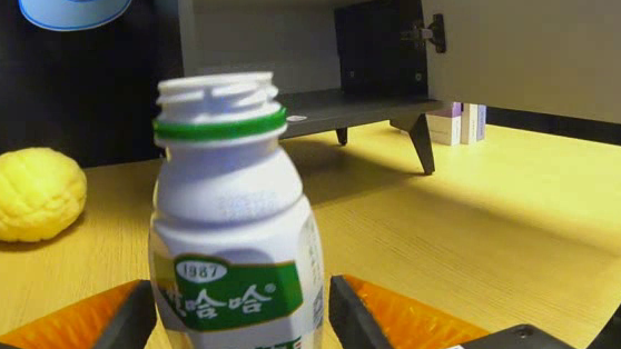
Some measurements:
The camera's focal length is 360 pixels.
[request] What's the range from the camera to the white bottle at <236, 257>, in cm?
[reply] About 9.7 cm.
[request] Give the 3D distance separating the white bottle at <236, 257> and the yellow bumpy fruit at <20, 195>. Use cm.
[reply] About 38.9 cm.
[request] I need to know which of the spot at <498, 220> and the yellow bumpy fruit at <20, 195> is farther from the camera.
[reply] The spot at <498, 220>.
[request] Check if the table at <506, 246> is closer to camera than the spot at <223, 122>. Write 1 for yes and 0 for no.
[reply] 0
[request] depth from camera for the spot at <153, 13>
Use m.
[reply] About 0.690 m.
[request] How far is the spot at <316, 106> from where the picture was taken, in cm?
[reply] About 52.8 cm.
